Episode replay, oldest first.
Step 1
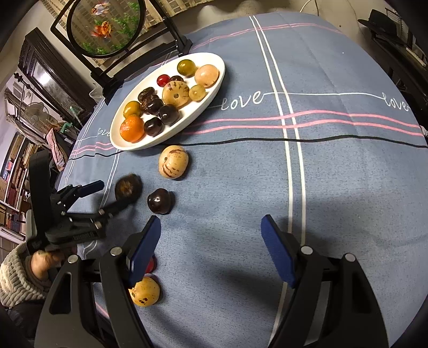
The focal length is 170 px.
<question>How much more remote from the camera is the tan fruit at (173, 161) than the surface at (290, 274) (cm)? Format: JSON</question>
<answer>{"result_cm": 12.2}</answer>
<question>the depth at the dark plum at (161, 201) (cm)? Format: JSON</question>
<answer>{"result_cm": 18.0}</answer>
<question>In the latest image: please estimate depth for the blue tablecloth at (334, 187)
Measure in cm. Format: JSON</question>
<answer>{"result_cm": 12.1}</answer>
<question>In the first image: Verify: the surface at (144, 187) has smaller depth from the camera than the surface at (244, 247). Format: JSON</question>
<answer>{"result": false}</answer>
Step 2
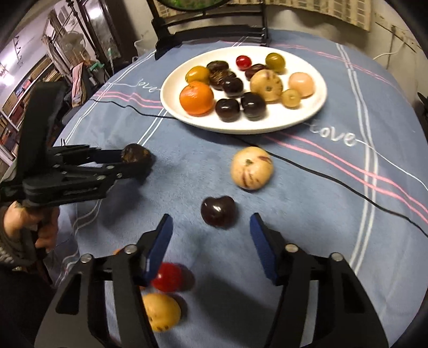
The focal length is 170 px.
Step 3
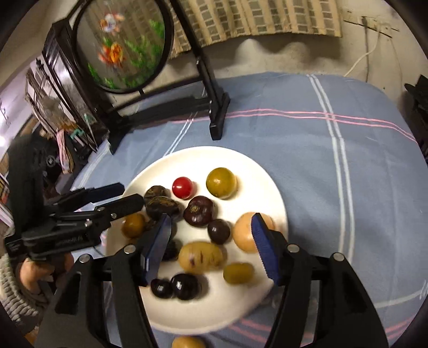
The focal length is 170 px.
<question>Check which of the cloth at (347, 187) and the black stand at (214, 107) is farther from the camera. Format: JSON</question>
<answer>{"result": "black stand"}</answer>
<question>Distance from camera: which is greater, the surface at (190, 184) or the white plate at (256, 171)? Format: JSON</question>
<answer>{"result": "surface at (190, 184)"}</answer>
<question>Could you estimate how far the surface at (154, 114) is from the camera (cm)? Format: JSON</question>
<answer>{"result_cm": 38.6}</answer>
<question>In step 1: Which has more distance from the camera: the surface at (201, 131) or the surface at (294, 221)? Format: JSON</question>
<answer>{"result": "surface at (201, 131)"}</answer>
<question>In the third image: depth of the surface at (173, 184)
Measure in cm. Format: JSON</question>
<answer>{"result_cm": 23.0}</answer>
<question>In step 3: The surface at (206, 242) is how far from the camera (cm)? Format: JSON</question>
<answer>{"result_cm": 15.4}</answer>
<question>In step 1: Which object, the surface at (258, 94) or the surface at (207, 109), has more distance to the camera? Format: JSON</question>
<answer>{"result": "surface at (207, 109)"}</answer>
